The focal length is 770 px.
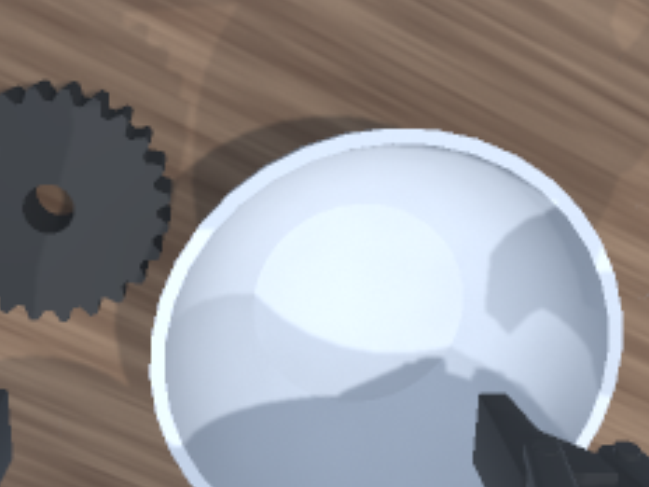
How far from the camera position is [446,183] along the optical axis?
17.8 centimetres

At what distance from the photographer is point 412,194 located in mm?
183

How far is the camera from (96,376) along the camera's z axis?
7.59 inches

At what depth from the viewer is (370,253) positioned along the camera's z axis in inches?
7.48

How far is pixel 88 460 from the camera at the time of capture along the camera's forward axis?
200mm

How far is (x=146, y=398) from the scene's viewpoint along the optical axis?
0.197 m

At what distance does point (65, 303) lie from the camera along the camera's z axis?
0.170 m

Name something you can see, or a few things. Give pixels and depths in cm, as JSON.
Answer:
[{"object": "gear", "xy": [34, 236], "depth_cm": 16.4}, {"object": "bowl", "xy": [379, 340], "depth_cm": 19.8}]
